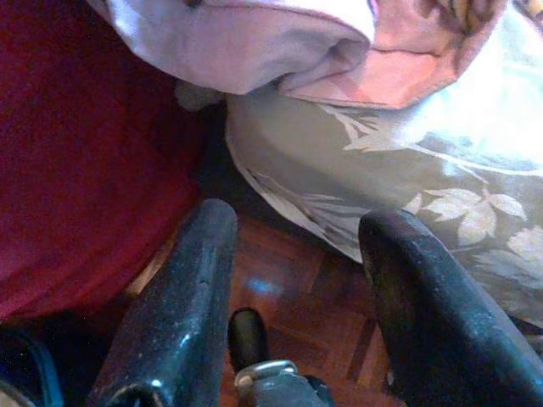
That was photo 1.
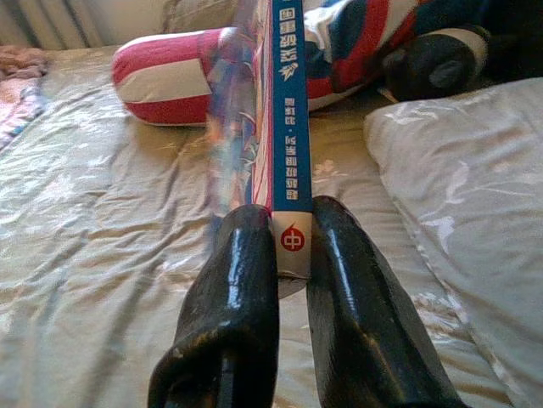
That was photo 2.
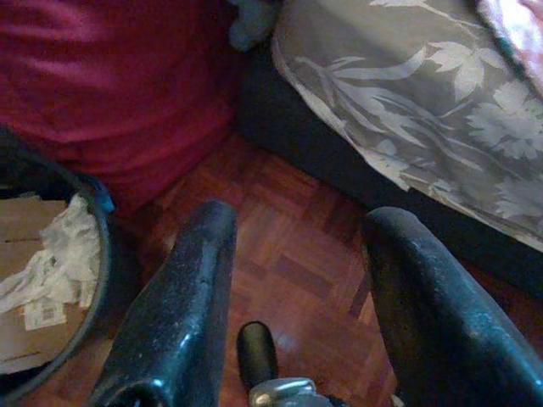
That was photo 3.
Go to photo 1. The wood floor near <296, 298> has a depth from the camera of 67.6 centimeters.
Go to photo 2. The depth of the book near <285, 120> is 9.0 centimeters.
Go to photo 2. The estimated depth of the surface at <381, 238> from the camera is 51.7 centimeters.
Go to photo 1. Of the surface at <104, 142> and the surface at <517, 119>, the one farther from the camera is the surface at <104, 142>.
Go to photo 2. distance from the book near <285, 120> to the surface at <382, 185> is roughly 55.5 centimeters
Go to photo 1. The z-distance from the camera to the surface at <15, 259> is 32.5 centimeters.
